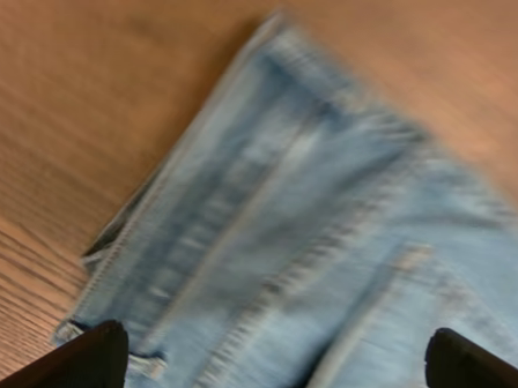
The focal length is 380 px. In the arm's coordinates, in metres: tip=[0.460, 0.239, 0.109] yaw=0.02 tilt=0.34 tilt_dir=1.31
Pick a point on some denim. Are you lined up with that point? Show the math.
Denim: at (310, 241)
Where the gripper would land: (257, 243)
Offset right in the image ~ 0.030 m
Offset up in the image ~ 0.000 m
Image right, in the arm's axes = (cos(yaw), sin(yaw)) = (cos(0.02), sin(0.02)) = (1.000, 0.020)
Image up, in the arm's axes = (-sin(yaw), cos(yaw)) = (-0.020, 1.000)
Move = offset right * image right + offset up * image up = 0.030 * (1.000, 0.020) + 0.000 * (-0.020, 1.000) = (0.030, 0.001) m
Target = tip + move = (0.460, 0.239) + (0.030, 0.001) = (0.490, 0.240) m
Distance to move = sqrt(0.030**2 + 0.001**2) = 0.030 m
Lined up (within 0.02 m)? 0.030 >= 0.02, so no
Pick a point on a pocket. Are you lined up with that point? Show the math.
Pocket: at (367, 379)
Where the gripper would land: (257, 243)
Offset right in the image ~ 0.066 m
Offset up in the image ~ -0.085 m
Image right, in the arm's axes = (cos(yaw), sin(yaw)) = (cos(0.02), sin(0.02)) = (1.000, 0.020)
Image up, in the arm's axes = (-sin(yaw), cos(yaw)) = (-0.020, 1.000)
Move = offset right * image right + offset up * image up = 0.066 * (1.000, 0.020) + (-0.085) * (-0.020, 1.000) = (0.068, -0.084) m
Target = tip + move = (0.460, 0.239) + (0.068, -0.084) = (0.528, 0.155) m
Distance to move = sqrt(0.068**2 + (-0.084)**2) = 0.108 m
Lined up (within 0.02 m)? 0.108 >= 0.02, so no
